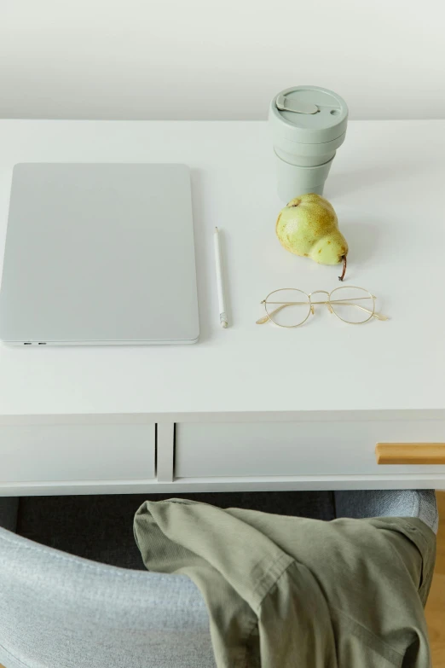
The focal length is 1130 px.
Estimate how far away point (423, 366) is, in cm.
122.8
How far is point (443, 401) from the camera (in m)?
1.200
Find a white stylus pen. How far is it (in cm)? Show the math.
Position in the image: (220, 281)
Endpoints: (216, 227), (224, 327)
Apparent span = sqrt((224 - 216)**2 + (327 - 227)**2) = 100 px
Physical span ~ 11.1 cm
Depth = focal length * physical span / apparent span = 1130 * 11.1 / 100 = 125.4 cm
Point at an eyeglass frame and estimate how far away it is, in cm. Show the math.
Position in the image: (314, 304)
Endpoints: (264, 307), (385, 316)
Apparent span = sqrt((385 - 264)**2 + (316 - 307)**2) = 121 px
Physical span ~ 13.5 cm
Depth = focal length * physical span / apparent span = 1130 * 13.5 / 121 = 126.1 cm
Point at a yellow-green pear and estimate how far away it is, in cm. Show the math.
Position in the image: (312, 230)
Endpoints: (288, 204), (345, 270)
Apparent span = sqrt((345 - 288)**2 + (270 - 204)**2) = 87 px
Physical span ~ 10.0 cm
Depth = focal length * physical span / apparent span = 1130 * 10.0 / 87 = 129.9 cm
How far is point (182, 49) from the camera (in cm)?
153.8
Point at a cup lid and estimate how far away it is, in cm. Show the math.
Position in the image: (309, 114)
Endpoints: (269, 110), (347, 119)
Apparent span = sqrt((347 - 269)**2 + (119 - 110)**2) = 79 px
Physical span ~ 9.0 cm
Depth = focal length * physical span / apparent span = 1130 * 9.0 / 79 = 128.7 cm
